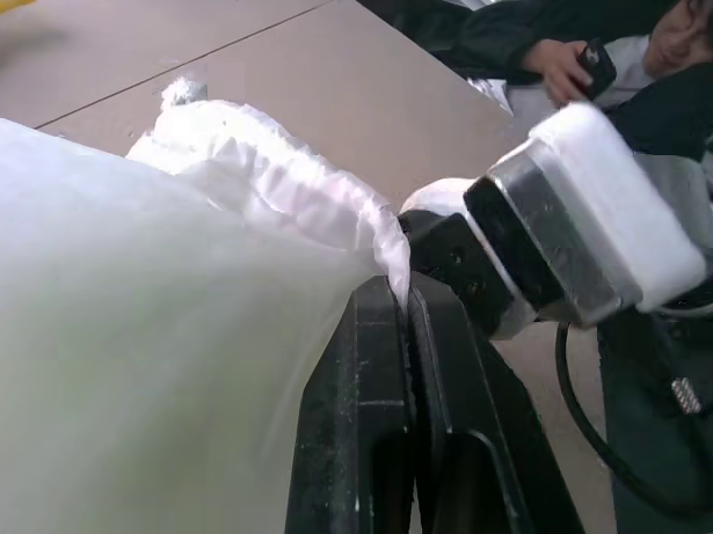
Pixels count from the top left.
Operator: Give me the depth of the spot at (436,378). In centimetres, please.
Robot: 6 centimetres
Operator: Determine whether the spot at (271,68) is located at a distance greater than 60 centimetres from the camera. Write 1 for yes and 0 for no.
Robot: 0
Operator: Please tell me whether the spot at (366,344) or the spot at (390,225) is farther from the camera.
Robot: the spot at (390,225)
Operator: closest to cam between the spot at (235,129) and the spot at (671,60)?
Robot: the spot at (235,129)
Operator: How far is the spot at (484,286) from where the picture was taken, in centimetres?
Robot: 12 centimetres
